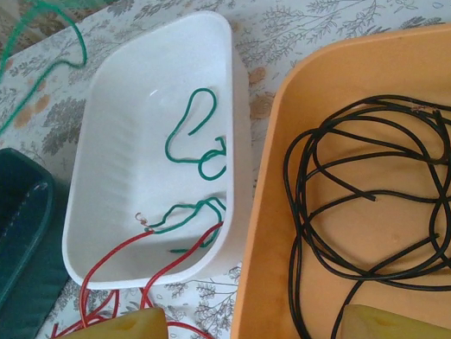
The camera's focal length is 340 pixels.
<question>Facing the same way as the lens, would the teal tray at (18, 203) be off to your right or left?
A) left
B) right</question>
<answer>A</answer>
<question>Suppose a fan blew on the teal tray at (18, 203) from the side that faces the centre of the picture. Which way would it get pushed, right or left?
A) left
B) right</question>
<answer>A</answer>
